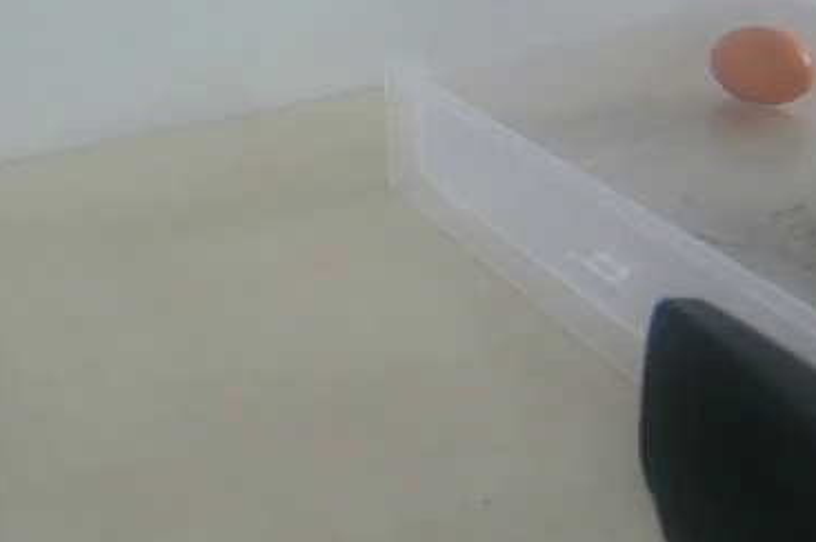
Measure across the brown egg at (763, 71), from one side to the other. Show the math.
Actual span ≈ 4.2 cm
Edge pixels: (763, 25), (763, 103)
Span in pixels = 103 - 25 = 78 px
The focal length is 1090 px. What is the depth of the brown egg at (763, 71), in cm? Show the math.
Depth = focal length × actual span / span in pixels = 1090 × 4.2 / 78 = 58.7 cm
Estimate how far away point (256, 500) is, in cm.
39.4
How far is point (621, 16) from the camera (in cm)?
73.5
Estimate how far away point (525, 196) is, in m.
0.47
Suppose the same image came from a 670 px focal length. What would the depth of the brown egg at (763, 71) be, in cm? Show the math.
Depth = focal length × actual span / span in pixels = 670 × 4.2 / 78 = 36.1 cm
